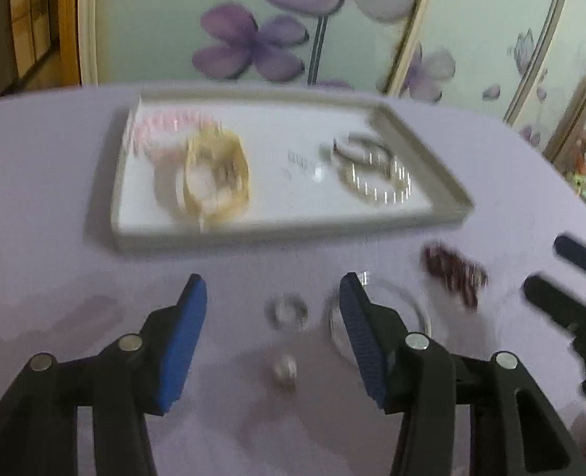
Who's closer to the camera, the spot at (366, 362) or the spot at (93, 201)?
the spot at (366, 362)

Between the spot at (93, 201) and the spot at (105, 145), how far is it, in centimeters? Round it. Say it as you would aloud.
seven centimetres

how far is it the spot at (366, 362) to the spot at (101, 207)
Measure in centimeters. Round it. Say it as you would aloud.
twenty centimetres

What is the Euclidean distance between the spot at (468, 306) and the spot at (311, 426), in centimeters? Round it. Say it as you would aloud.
fifteen centimetres

